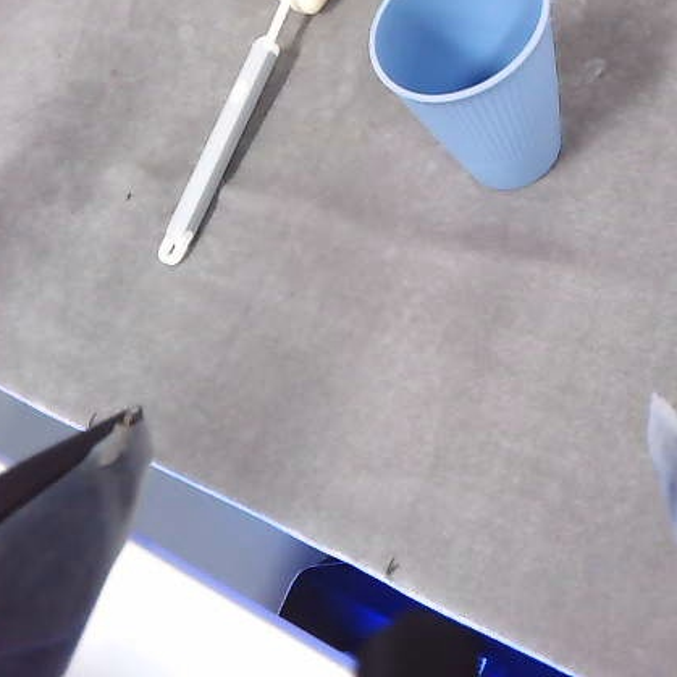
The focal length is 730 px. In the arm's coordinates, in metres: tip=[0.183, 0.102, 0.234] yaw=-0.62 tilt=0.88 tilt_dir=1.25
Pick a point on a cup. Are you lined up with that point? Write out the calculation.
Cup: at (461, 34)
Going straight down, the gripper lands at: (572, 558)
Error right in the image ≈ -0.026 m
Error up in the image ≈ 0.251 m
Image right, in the arm's axes = (cos(yaw), sin(yaw)) = (cos(-0.62), sin(-0.62)) = (0.814, -0.581)
Image up, in the arm's axes = (-sin(yaw), cos(yaw)) = (0.581, 0.814)
Move = error right × image right + error up × image up = -0.026 × (0.814, -0.581) + 0.251 × (0.581, 0.814) = (0.125, 0.219) m
Target = tip + move = (0.183, 0.102) + (0.125, 0.219) = (0.308, 0.321) m
Distance to move = √(0.125² + 0.219²) = 0.252 m
Lined up (within 0.02 m)? 0.252 ≥ 0.02, so no
